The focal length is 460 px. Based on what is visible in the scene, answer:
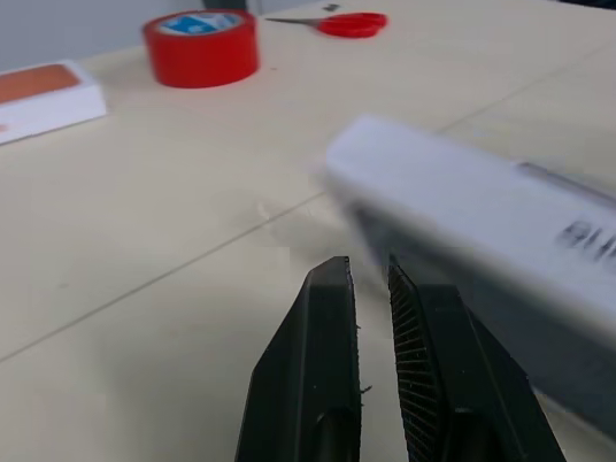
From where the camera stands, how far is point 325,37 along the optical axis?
0.537 metres

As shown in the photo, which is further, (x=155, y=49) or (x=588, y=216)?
(x=155, y=49)

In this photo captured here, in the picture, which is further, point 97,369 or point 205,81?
point 205,81

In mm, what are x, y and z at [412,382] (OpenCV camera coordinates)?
(17, 24, 72)

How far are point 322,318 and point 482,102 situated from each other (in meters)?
0.356

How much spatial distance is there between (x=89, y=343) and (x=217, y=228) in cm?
9.1

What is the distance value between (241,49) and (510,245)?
382 millimetres

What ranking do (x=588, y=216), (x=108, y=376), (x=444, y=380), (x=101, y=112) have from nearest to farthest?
(x=444, y=380) → (x=588, y=216) → (x=108, y=376) → (x=101, y=112)

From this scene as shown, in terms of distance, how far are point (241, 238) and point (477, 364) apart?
20.1cm

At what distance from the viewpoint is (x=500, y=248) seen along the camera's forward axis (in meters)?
0.114

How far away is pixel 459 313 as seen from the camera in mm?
72

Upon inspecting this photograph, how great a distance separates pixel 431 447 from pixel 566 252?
0.070 meters

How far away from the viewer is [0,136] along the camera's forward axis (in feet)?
1.208

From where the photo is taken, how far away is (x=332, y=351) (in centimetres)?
6.5

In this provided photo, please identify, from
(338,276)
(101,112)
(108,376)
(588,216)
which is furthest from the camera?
(101,112)

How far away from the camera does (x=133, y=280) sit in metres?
0.234

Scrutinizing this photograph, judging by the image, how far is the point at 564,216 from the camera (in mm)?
114

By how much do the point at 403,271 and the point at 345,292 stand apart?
0.050 ft

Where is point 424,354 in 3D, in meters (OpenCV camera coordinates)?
(0.017, 0.019, 0.067)

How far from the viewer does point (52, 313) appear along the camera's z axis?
8.70 inches

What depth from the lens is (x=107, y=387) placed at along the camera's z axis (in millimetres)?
185

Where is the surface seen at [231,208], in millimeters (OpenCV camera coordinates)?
(-46, -14, 278)

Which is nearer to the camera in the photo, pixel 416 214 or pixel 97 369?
pixel 416 214
